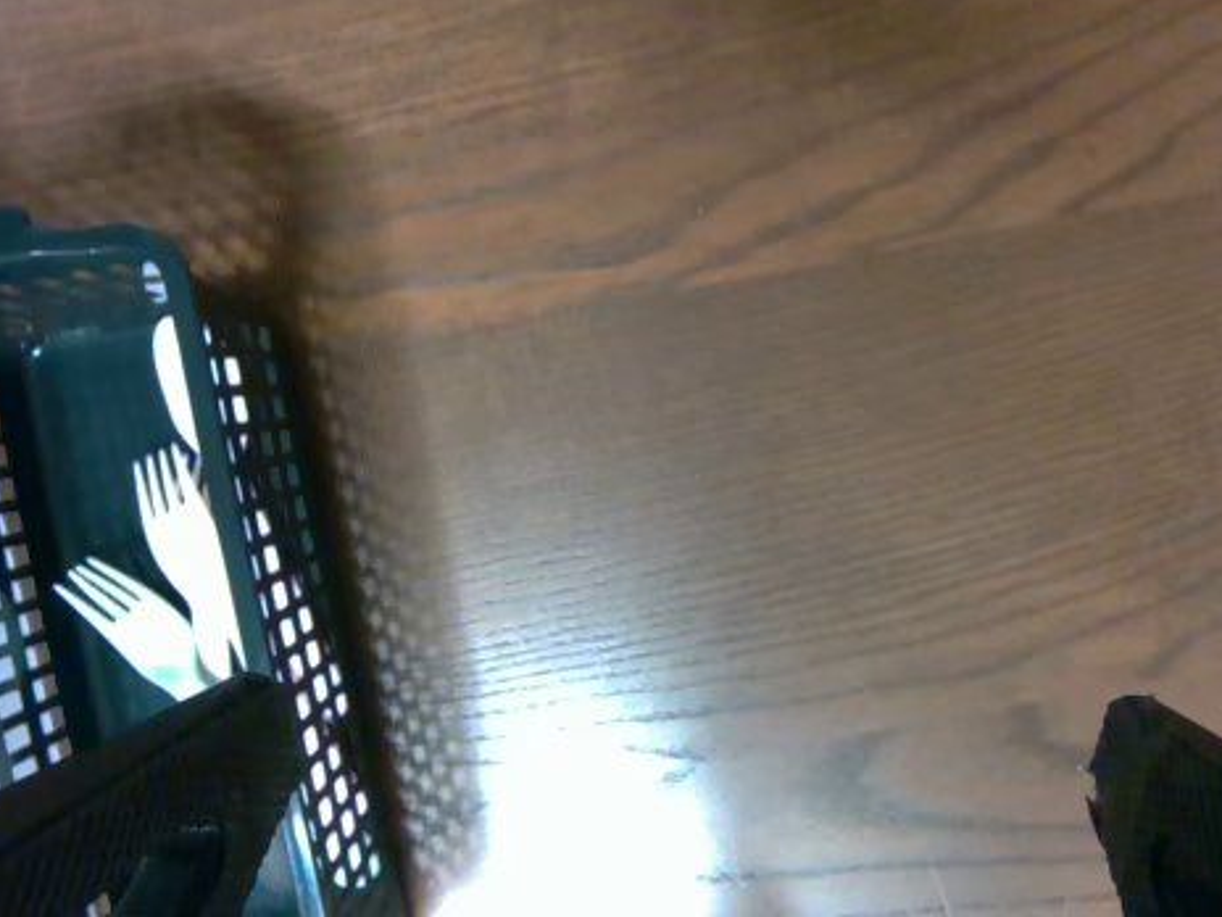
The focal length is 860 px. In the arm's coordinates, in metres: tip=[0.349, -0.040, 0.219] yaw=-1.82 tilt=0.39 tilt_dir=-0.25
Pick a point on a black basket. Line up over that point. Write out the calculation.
Black basket: at (6, 309)
Going straight down, the gripper lands at: (689, 508)
Error right in the picture ≈ -0.221 m
Error up in the picture ≈ 0.069 m
Picture right, in the arm's axes = (cos(yaw), sin(yaw)) = (cos(-1.82), sin(-1.82)) = (-0.247, -0.969)
Picture up, in the arm's axes = (-sin(yaw), cos(yaw)) = (0.969, -0.247)
Move = error right × picture right + error up × picture up = -0.221 × (-0.247, -0.969) + 0.069 × (0.969, -0.247) = (0.121, 0.197) m
Goal = tip + move = (0.349, -0.040) + (0.121, 0.197) = (0.470, 0.157) m
Length of the move = √(0.121² + 0.197²) = 0.231 m
Lined up already (within 0.02 m)? 0.231 ≥ 0.02, so no
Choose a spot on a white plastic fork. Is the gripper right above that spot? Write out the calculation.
White plastic fork: at (119, 604)
Going straight down, the gripper lands at: (689, 508)
Error right in the picture ≈ -0.211 m
Error up in the picture ≈ -0.036 m
Picture right, in the arm's axes = (cos(yaw), sin(yaw)) = (cos(-1.82), sin(-1.82)) = (-0.247, -0.969)
Picture up, in the arm's axes = (-sin(yaw), cos(yaw)) = (0.969, -0.247)
Move = error right × picture right + error up × picture up = -0.211 × (-0.247, -0.969) + (-0.036) × (0.969, -0.247) = (0.017, 0.213) m
Goal = tip + move = (0.349, -0.040) + (0.017, 0.213) = (0.366, 0.173) m
Length of the move = √(0.017² + 0.213²) = 0.214 m
Lined up (within 0.02 m)? 0.214 ≥ 0.02, so no
